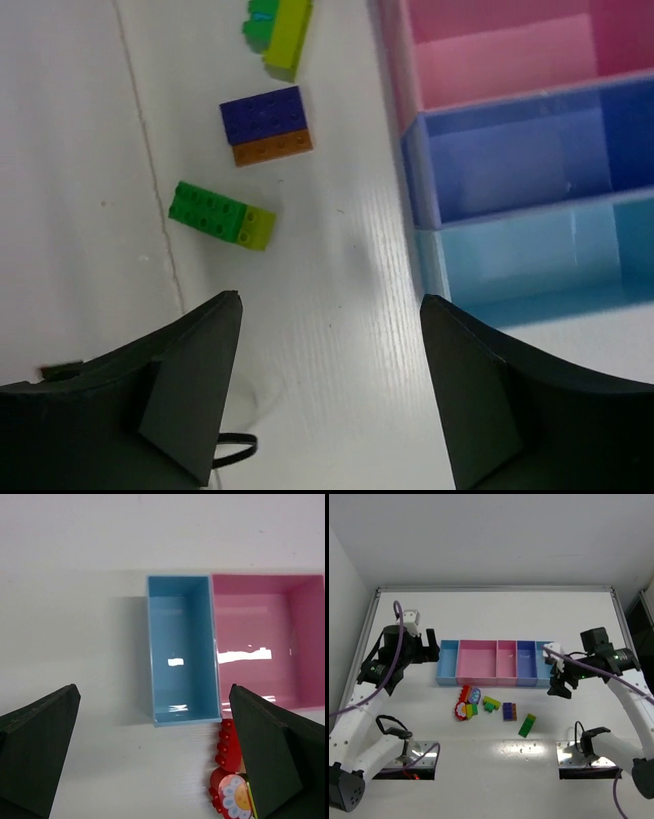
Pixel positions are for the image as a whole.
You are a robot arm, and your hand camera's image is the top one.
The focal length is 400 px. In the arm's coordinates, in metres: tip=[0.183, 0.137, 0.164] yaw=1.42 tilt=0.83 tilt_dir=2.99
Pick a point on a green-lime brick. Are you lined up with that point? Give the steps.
Green-lime brick: pixel (210, 211)
Going straight down, the gripper lands at: (330, 270)
Gap right in the image ≈ -0.091 m
Gap up in the image ≈ 0.047 m
Image right, in the arm's axes = (cos(yaw), sin(yaw)) = (cos(1.42), sin(1.42)) = (0.150, 0.989)
Image up, in the arm's axes = (-sin(yaw), cos(yaw)) = (-0.989, 0.150)
Move = gap right × image right + gap up × image up = -0.091 × (0.150, 0.989) + 0.047 × (-0.989, 0.150) = (-0.060, -0.083) m
Target = tip + move = (0.183, 0.137) + (-0.060, -0.083) = (0.123, 0.054) m
Distance to move = √((-0.060)² + (-0.083)²) = 0.102 m
Lined up (within 0.02 m)? 0.102 ≥ 0.02, so no
